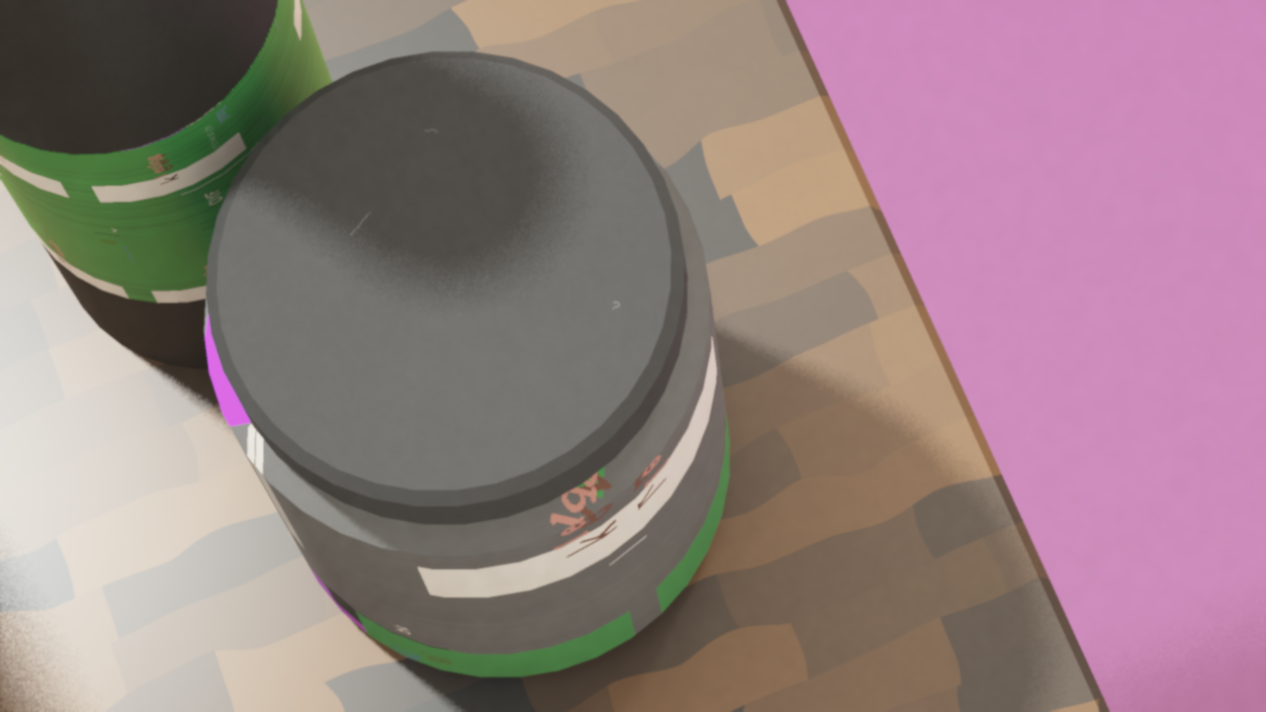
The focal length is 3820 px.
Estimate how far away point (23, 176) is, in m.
0.63
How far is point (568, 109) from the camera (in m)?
0.61
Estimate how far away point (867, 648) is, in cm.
69.2
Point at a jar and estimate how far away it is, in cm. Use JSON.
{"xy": [473, 360], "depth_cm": 59.4}
